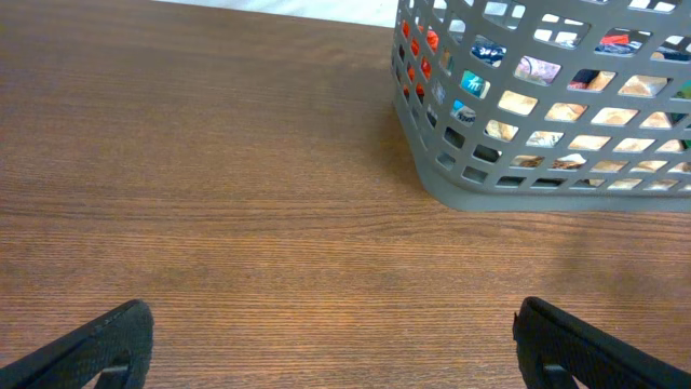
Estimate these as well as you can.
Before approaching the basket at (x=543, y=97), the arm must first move 11.7 centimetres right and 3.3 centimetres up.
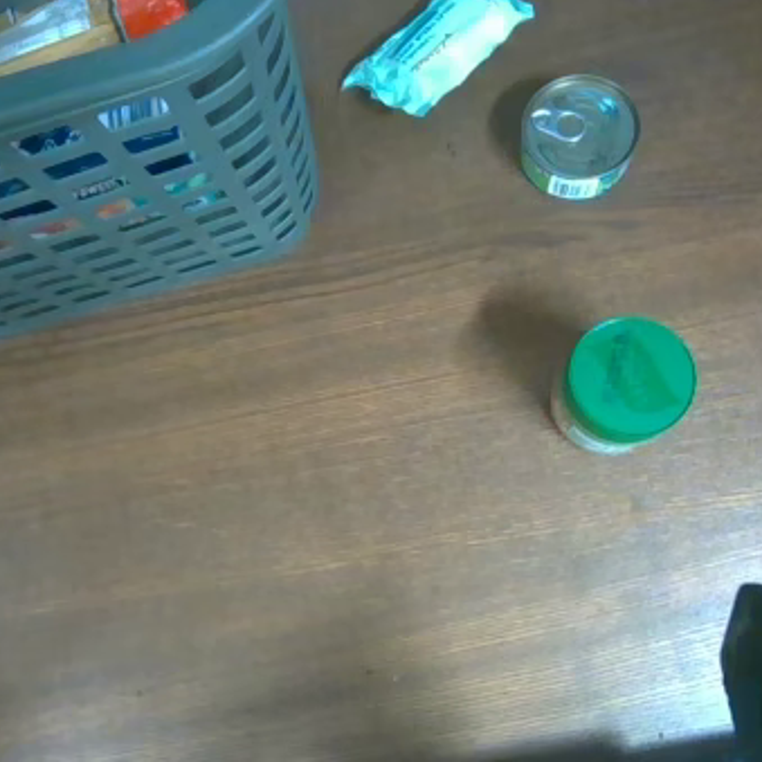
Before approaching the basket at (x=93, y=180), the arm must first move 11.3 centimetres left and 0.9 centimetres up.
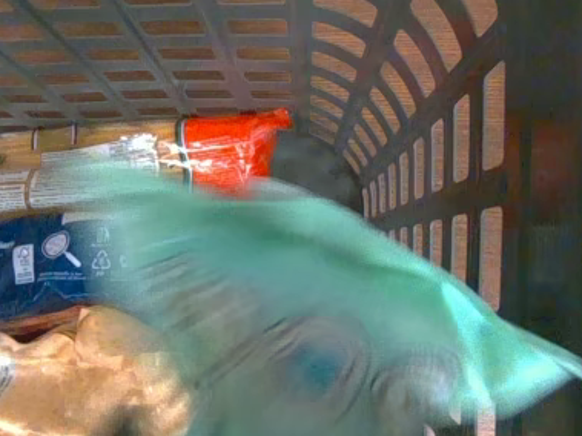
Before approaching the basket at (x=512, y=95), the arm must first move 5.8 centimetres right and 5.6 centimetres up.
